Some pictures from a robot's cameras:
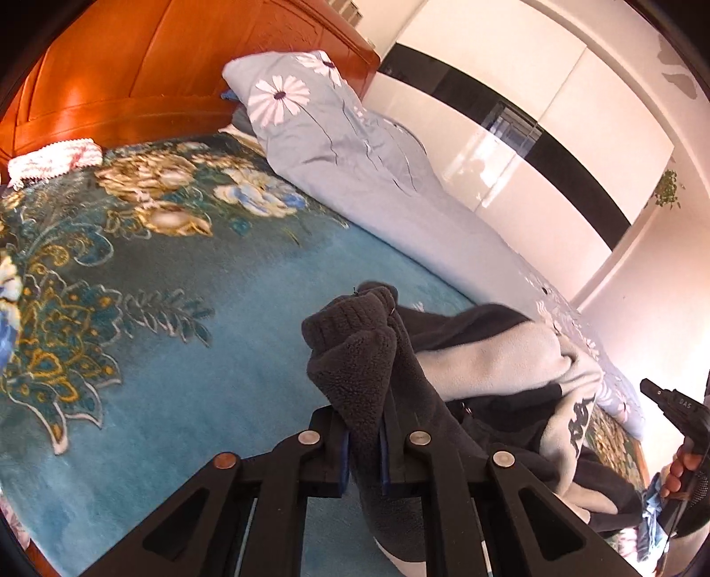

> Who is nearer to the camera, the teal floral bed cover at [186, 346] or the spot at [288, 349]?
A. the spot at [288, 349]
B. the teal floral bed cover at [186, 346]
B
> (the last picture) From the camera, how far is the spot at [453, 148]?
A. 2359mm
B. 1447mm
B
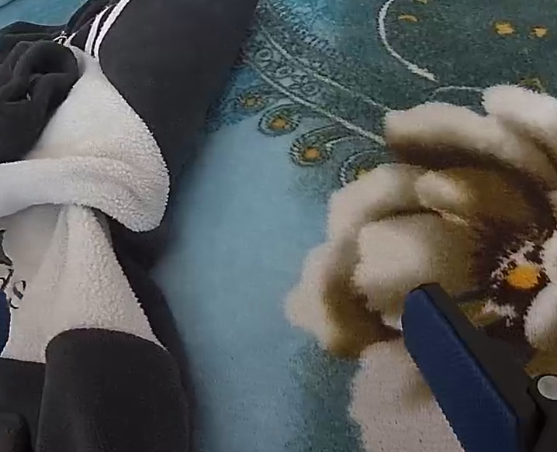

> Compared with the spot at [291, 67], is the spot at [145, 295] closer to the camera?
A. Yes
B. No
A
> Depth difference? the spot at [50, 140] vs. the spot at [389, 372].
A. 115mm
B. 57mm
B
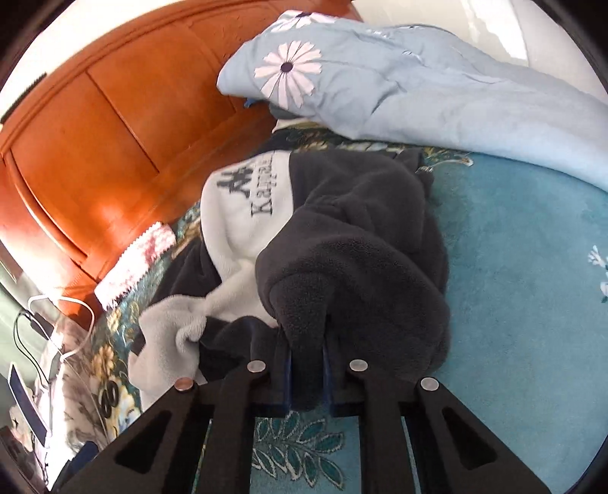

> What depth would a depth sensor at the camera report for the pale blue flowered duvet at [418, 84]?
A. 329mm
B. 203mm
A
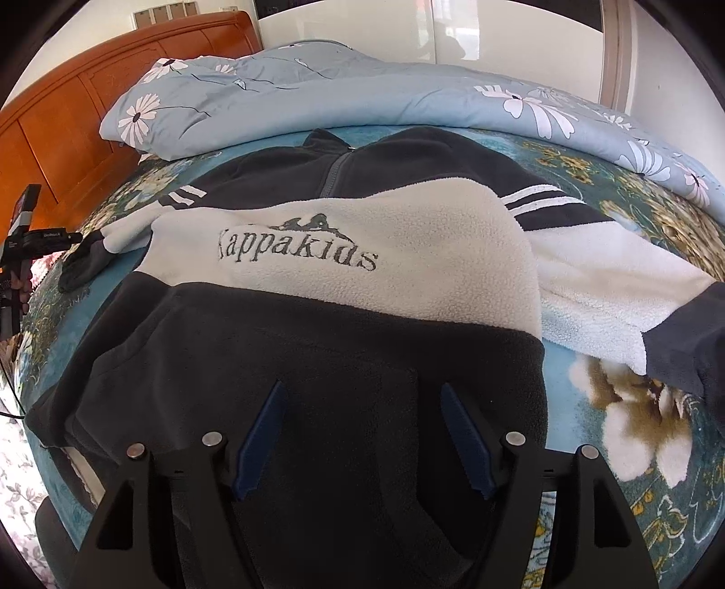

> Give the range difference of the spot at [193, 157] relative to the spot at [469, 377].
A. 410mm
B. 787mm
A
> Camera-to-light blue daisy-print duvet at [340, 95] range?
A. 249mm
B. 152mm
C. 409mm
C
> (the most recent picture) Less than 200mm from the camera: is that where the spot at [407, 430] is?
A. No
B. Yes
B
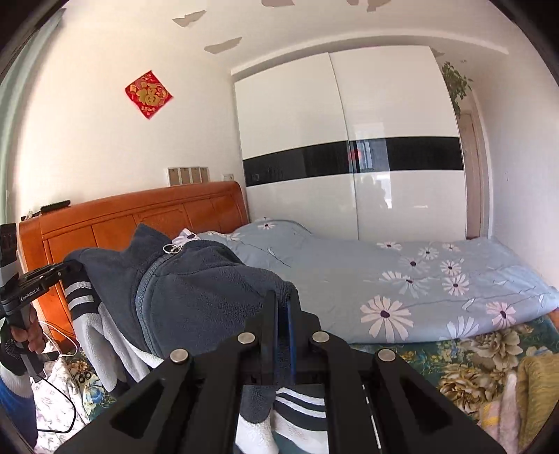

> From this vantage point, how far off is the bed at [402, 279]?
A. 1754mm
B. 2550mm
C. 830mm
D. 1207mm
C
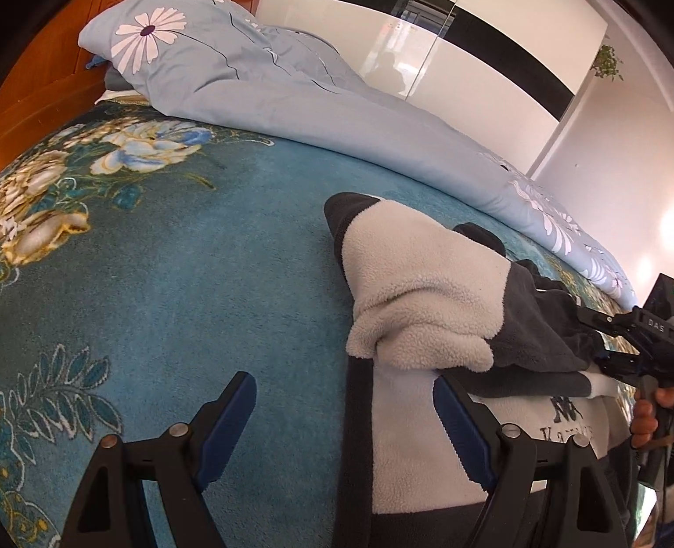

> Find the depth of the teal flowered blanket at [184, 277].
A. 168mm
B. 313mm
A
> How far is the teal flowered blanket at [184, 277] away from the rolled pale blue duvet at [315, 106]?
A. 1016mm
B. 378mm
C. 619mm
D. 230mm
B
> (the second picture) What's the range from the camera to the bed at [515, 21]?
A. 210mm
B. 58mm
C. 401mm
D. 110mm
A
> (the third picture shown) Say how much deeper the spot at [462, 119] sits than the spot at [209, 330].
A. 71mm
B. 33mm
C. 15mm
A
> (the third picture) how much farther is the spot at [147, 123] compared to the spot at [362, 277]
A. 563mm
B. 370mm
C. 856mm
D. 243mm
D
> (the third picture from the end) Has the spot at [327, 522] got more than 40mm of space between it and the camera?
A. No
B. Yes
B
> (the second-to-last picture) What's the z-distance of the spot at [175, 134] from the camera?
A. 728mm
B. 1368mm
B
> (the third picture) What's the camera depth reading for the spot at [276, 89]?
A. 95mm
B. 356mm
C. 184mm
B
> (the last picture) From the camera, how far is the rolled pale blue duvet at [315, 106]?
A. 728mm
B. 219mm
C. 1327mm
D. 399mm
D
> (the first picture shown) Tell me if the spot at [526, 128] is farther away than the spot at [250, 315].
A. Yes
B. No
A
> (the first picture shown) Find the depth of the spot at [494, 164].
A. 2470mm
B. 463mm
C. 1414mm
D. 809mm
C
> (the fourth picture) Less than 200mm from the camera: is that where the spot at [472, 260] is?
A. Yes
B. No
A
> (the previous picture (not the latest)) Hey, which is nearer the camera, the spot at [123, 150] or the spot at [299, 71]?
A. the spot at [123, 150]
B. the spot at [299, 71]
A
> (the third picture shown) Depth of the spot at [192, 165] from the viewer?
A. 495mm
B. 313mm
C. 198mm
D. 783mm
A
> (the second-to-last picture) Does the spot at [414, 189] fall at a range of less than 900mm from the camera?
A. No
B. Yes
A
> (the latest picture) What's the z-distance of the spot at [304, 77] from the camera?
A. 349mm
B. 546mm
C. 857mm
B
